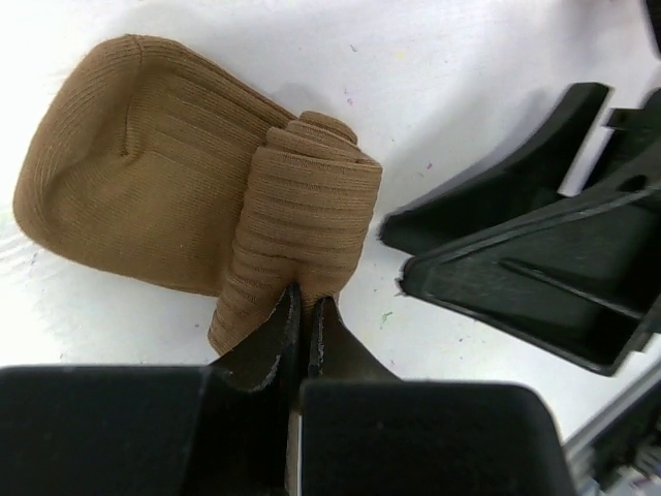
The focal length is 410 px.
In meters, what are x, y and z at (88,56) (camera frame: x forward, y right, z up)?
(0.116, -0.070, 0.056)

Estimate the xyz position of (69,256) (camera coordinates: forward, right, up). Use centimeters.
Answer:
(13.2, -8.5, -0.2)

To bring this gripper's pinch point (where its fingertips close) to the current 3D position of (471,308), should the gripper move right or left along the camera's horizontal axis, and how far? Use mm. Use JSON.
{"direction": "right", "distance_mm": 58}

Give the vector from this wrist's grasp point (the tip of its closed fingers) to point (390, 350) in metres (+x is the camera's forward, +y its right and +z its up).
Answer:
(0.074, 0.040, -0.038)

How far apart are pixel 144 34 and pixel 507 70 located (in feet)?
0.572

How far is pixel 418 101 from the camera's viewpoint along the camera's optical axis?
189 mm

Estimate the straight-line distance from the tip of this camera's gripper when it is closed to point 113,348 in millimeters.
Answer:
80

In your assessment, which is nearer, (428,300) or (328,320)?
(328,320)

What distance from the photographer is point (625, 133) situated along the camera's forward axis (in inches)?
7.32

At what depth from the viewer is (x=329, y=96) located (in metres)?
0.168

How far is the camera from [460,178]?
0.213m

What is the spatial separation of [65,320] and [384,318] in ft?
0.471

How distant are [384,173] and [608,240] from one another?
9.4 centimetres

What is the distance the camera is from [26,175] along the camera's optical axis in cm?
11.3

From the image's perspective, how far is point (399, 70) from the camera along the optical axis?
0.591 feet

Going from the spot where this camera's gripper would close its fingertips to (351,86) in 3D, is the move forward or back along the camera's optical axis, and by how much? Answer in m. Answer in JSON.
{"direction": "forward", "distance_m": 0.023}

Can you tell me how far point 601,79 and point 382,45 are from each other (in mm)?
163

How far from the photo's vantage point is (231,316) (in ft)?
0.461

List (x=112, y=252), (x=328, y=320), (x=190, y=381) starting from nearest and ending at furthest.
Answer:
(x=190, y=381), (x=328, y=320), (x=112, y=252)

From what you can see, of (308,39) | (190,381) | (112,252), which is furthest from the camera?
(308,39)

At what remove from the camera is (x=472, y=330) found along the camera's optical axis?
0.825ft

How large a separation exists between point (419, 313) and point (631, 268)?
0.350 feet

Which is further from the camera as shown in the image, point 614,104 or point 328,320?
point 614,104

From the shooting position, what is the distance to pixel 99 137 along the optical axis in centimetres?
12.2

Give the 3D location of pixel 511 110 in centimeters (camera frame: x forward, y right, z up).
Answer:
(21.8, 9.9, 7.6)

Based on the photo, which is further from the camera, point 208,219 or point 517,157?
point 517,157

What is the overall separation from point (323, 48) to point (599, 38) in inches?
7.22
